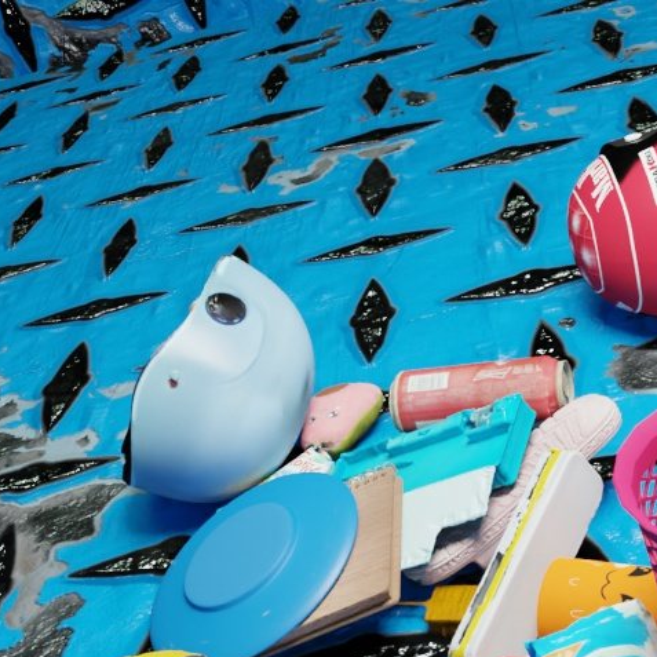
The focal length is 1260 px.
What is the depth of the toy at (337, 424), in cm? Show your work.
Opposite edges: (307, 411), (381, 411)
Physical span across the view ≈ 7.7 cm
Apparent span = 381 − 307 = 74 px
Depth = focal length × physical span ÷ apparent span = 1260 × 7.7 ÷ 74 = 131.1 cm
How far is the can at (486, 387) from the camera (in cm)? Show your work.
Opposite edges: (388, 401), (574, 384)
Physical span across the view ≈ 17.7 cm
Apparent span = √((574 − 388)² + (401 − 384)²) = 187 px
Depth = focal length × physical span ÷ apparent span = 1260 × 17.7 ÷ 187 = 119.3 cm
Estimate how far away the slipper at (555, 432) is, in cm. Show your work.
Opposite edges: (423, 583), (609, 397)
Physical span across the view ≈ 23.3 cm
Apparent span = √((609 − 423)² + (583 − 397)²) = 263 px
Depth = focal length × physical span ÷ apparent span = 1260 × 23.3 ÷ 263 = 111.6 cm
